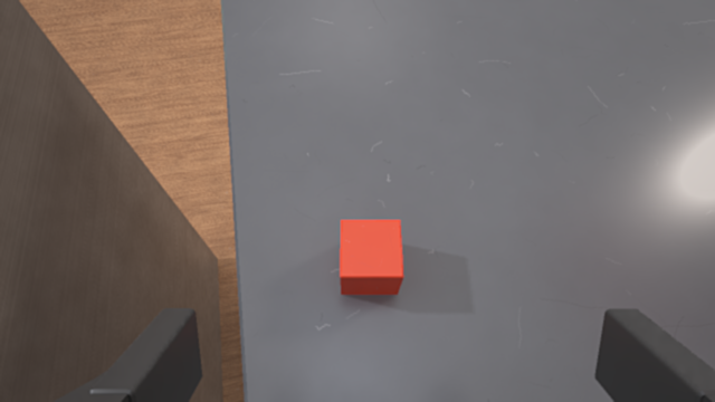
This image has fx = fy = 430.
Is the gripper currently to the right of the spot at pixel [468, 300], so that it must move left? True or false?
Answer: false
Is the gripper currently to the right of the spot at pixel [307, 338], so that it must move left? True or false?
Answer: true
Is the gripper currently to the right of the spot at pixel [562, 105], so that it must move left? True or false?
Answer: false
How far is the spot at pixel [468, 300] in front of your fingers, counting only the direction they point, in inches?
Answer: 4.1
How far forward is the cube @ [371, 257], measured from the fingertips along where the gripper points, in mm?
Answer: 91
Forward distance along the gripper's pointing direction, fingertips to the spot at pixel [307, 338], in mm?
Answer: 90
